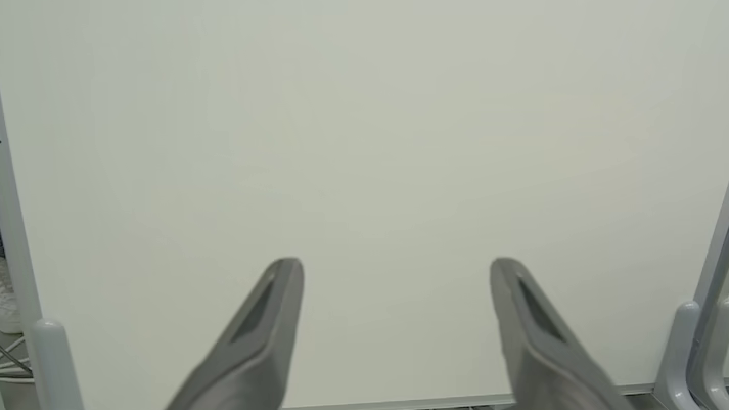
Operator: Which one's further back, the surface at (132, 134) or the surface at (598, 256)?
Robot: surface at (598, 256)
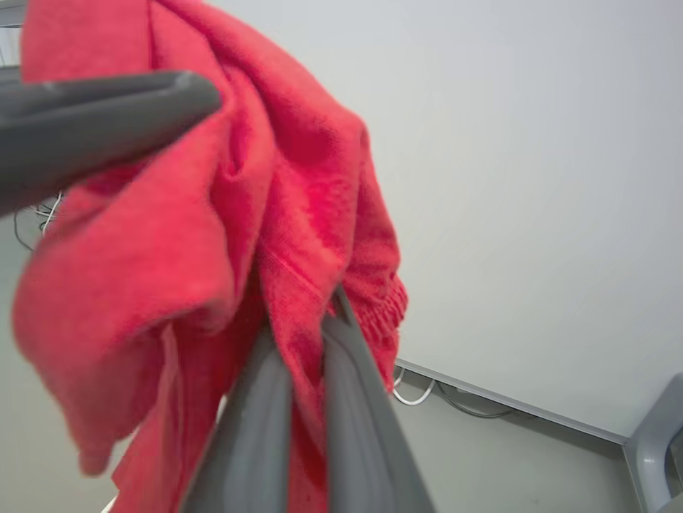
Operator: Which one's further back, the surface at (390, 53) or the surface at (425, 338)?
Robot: surface at (425, 338)
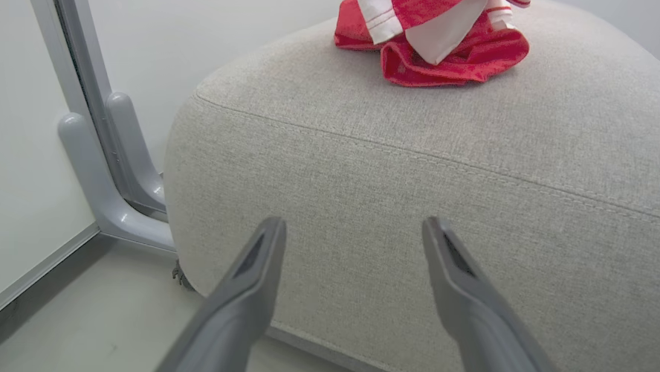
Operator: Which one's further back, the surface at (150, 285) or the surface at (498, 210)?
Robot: surface at (150, 285)
